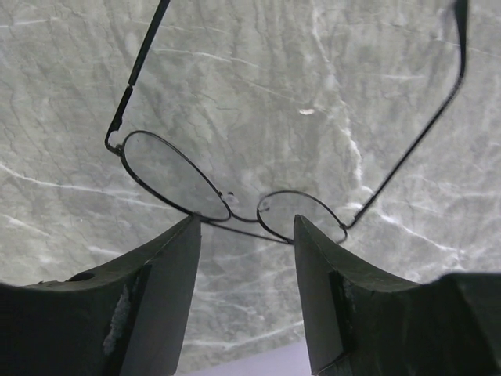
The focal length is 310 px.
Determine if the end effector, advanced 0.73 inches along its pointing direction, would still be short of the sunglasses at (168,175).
yes
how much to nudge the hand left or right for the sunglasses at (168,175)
4.5 centimeters left
